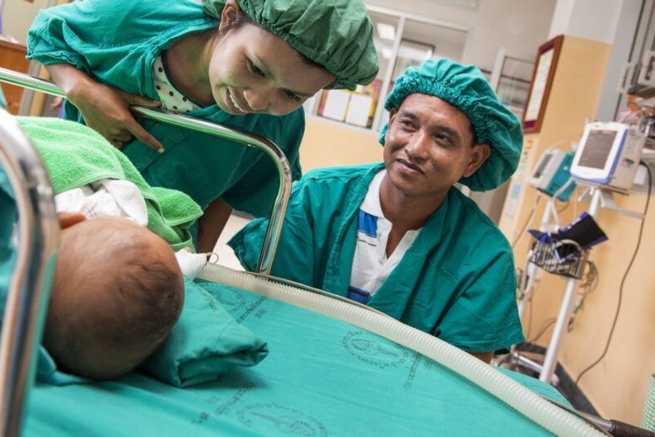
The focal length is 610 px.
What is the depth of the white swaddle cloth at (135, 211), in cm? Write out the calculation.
Opposite edges: (62, 192), (205, 265)
True size ≈ 28.2 cm
Apparent size = √((205 − 62)² + (265 − 192)²) = 161 px
Distance from the camera = focal length × true size ÷ apparent size = 610 × 28.2 ÷ 161 = 106.8 cm
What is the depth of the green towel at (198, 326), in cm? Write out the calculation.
Opposite edges: (179, 314), (265, 357)
True size ≈ 14.0 cm
Apparent size = √((265 − 179)² + (357 − 314)²) = 96 px
Distance from the camera = focal length × true size ÷ apparent size = 610 × 14.0 ÷ 96 = 89.0 cm
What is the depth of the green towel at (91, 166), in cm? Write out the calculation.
Opposite edges: (21, 128), (202, 212)
True size ≈ 39.7 cm
Apparent size = √((202 − 21)² + (212 − 128)²) = 200 px
Distance from the camera = focal length × true size ÷ apparent size = 610 × 39.7 ÷ 200 = 121.1 cm
